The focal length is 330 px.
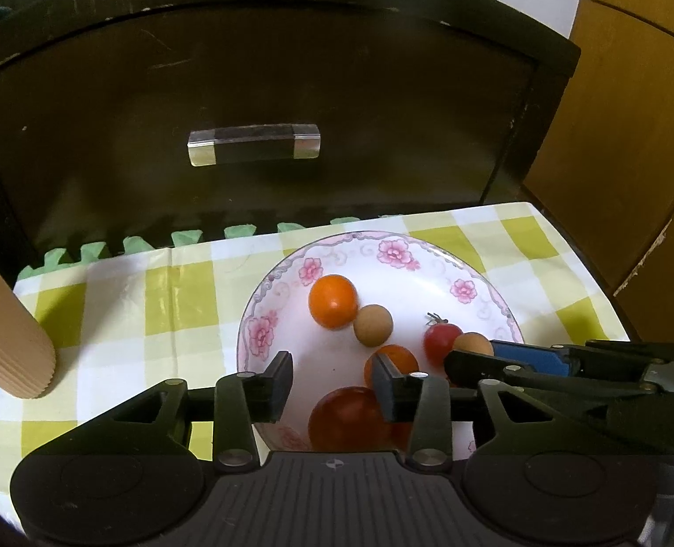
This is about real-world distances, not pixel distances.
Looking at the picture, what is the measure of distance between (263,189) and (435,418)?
0.701 ft

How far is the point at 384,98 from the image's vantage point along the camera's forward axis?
20.8 cm

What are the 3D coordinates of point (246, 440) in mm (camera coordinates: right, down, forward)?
(-20, 37, 65)

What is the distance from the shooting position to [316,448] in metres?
0.142

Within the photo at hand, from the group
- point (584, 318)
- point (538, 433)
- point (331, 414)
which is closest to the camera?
point (538, 433)

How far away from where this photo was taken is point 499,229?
298 millimetres

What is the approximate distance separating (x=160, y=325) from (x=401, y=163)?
22.0 cm

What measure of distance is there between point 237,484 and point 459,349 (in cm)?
15.1

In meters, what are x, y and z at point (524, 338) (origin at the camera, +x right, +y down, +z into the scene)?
(0.150, 0.051, 0.229)

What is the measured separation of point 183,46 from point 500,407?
9.00 inches

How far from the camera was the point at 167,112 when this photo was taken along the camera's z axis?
17.5 cm

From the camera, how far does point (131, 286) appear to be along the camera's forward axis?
8.31 inches

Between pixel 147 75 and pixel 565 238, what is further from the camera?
pixel 565 238

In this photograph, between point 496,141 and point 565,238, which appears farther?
point 565,238

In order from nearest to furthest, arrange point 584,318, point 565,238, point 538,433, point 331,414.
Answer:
point 538,433
point 331,414
point 584,318
point 565,238

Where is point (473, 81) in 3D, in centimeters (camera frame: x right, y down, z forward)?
(10.4, -14.7, 20.5)

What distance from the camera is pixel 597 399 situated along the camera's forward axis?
3.20 inches

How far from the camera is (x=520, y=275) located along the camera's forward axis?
0.873 ft

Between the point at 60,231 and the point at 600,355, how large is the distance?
0.384 metres

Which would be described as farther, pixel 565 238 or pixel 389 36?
pixel 565 238

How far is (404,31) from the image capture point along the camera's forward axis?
17.0cm

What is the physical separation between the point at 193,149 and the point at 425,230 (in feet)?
0.654

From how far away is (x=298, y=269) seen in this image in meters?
0.211
